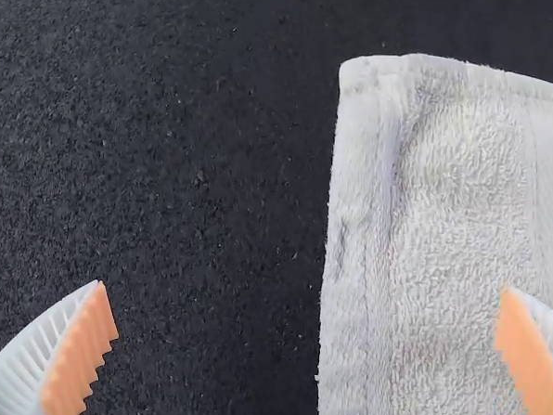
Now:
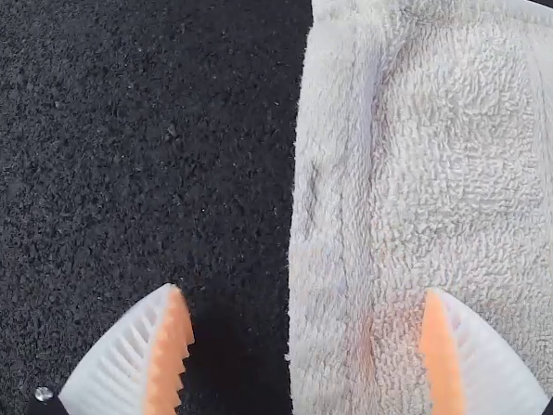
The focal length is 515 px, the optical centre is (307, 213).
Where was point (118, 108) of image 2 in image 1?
[157, 152]
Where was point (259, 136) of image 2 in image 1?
[272, 187]
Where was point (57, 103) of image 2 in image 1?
[105, 142]
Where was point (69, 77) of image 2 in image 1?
[116, 119]
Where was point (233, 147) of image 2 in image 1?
[249, 194]
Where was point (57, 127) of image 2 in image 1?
[103, 163]
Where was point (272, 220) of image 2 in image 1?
[274, 257]
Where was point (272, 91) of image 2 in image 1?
[287, 148]
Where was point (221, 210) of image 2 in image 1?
[233, 246]
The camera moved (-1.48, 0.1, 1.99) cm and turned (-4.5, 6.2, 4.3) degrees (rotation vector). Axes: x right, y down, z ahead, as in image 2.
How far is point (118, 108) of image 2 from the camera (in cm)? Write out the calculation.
In image 1: (157, 152)
Lens distortion: too large to triangulate
Depth by eye ≈ 12.3 cm
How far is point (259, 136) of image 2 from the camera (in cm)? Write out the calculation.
In image 1: (272, 187)
Lens distortion: small
Corrected for the turn = (272, 187) rotated by (4.5, -6.2, -4.3) degrees = (212, 150)
Disparity in x = 212 − 259 = -47 px
Pixels from centre = 212 − 307 = -95 px
Depth = (focal length × move right − pixels from centre × move ahead) / disparity = (515 × (-1.48) − (-95) × 1.99) / (-47) = (-762.2 − (-189.05)) / (-47) = -573.15 / (-47) = 12.2 cm
